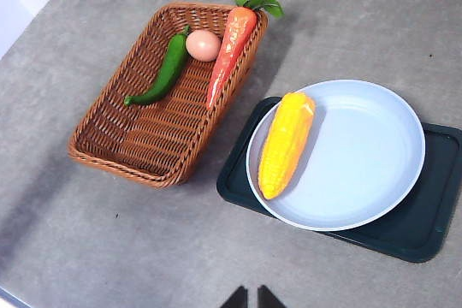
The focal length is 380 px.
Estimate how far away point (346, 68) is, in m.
0.521
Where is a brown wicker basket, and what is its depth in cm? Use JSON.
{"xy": [153, 129], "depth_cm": 55.6}
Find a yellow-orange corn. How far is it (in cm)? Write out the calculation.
Position in the image: (286, 143)
Opposite edges: (265, 197), (303, 94)
Size in the image = sqrt((303 - 265)**2 + (197 - 94)**2) = 110 px
True size ~ 13.1 cm
Distance = focal length * true size / size in the image = 380 * 13.1 / 110 = 45.3 cm
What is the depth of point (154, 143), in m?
0.544
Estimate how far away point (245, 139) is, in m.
0.511
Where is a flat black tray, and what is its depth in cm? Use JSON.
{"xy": [435, 219], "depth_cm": 39.4}
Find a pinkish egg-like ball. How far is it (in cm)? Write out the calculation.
Position in the image: (203, 44)
Opposite edges: (198, 60), (207, 30)
Size in the image = sqrt((207 - 198)**2 + (60 - 30)**2) = 31 px
True size ~ 4.3 cm
Distance = focal length * true size / size in the image = 380 * 4.3 / 31 = 52.7 cm
